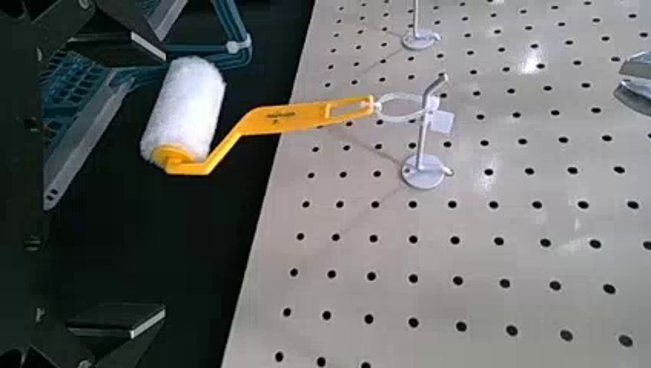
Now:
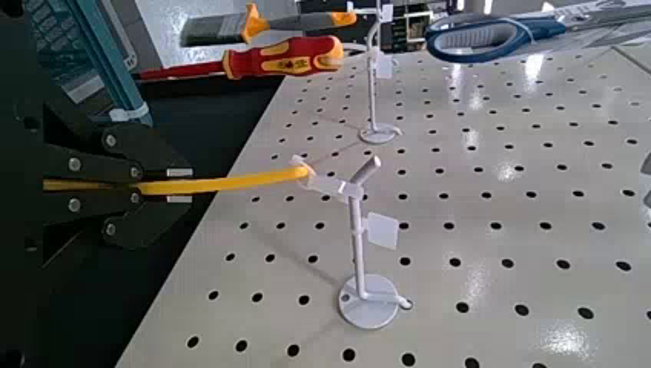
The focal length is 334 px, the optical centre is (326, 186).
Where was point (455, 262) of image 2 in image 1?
[484, 143]
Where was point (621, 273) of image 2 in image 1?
[603, 143]
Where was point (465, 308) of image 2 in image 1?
[491, 172]
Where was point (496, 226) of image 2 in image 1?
[517, 115]
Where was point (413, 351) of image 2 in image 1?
[456, 199]
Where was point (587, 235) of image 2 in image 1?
[585, 118]
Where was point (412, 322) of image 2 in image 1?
[454, 183]
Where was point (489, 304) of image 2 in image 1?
[507, 169]
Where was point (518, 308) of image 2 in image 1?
[527, 171]
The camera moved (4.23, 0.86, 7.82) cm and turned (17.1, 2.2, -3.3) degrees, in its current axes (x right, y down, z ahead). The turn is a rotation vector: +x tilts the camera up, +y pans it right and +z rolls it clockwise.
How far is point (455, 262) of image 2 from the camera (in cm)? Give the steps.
Match in image 1: (484, 143)
Lens distortion: small
Corrected for the turn = (484, 143) rotated by (-17.1, -2.2, 3.3) degrees = (469, 252)
Disparity in x = 469 - 455 = 14 px
Pixels from centre = 469 - 326 = 143 px
Depth = (focal length * move right - pixels from centre * move ahead) / disparity = (334 * 4.23 - 143 * 7.82) / 14 = (1412.82 - 1118.26) / 14 = 294.56 / 14 = 21.0 cm
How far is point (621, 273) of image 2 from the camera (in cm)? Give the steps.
Match in image 1: (603, 143)
Lens distortion: small
Corrected for the turn = (603, 143) rotated by (-17.1, -2.2, 3.3) degrees = (585, 259)
Disparity in x = 585 - 621 = -36 px
Pixels from centre = 585 - 326 = 259 px
Depth = (focal length * move right - pixels from centre * move ahead) / disparity = (334 * 4.23 - 259 * 7.82) / (-36) = (1412.82 - 2025.38) / (-36) = -612.56 / (-36) = 17.0 cm
